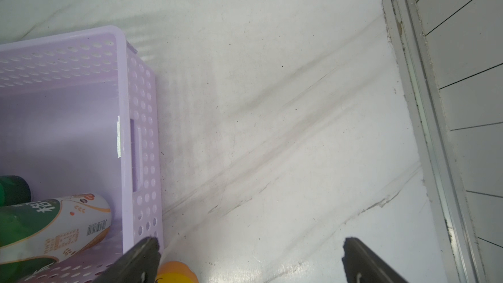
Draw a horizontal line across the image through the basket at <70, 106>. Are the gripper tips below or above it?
Below
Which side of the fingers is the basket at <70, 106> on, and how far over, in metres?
Left 0.266 metres
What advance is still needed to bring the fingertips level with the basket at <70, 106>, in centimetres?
~20.6 centimetres
